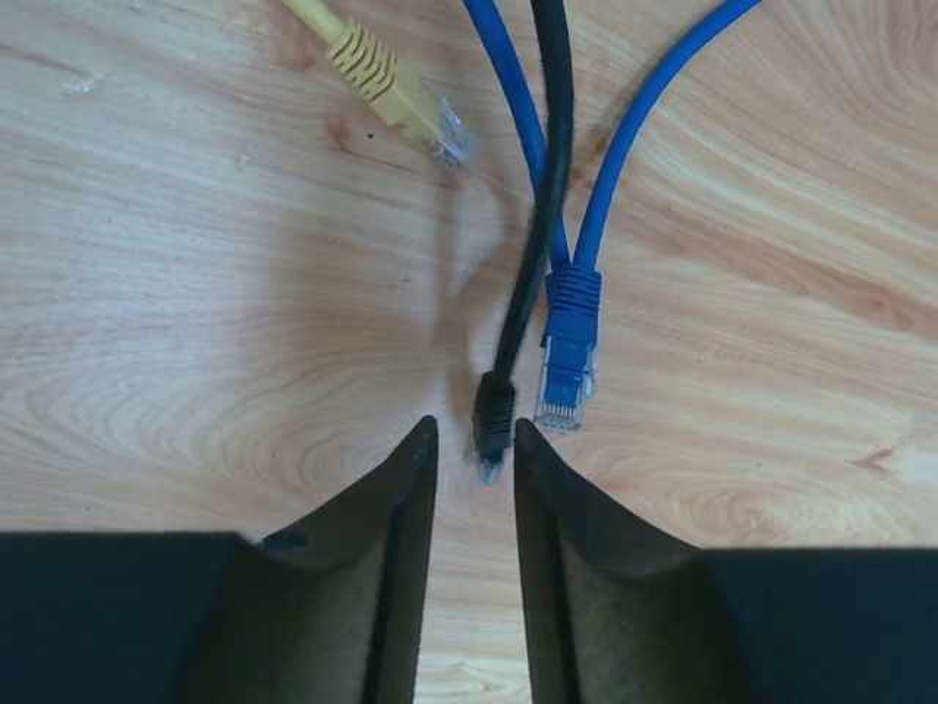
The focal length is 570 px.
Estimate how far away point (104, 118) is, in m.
0.13
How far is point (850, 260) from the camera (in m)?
0.22
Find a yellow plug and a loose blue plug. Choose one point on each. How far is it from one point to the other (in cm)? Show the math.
Yellow plug: at (394, 88), depth ~ 13.4 cm
Loose blue plug: at (569, 367), depth ~ 15.1 cm
Difference across the image ~ 7.9 cm
Depth difference = 15.1 - 13.4 = 1.7 cm
Total distance = sqrt(difference across the image**2 + depth difference**2) = sqrt(7.9**2 + 1.7**2) = 8.1 cm
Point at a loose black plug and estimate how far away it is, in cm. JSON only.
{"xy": [494, 426], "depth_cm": 17.4}
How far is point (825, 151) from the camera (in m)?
0.20
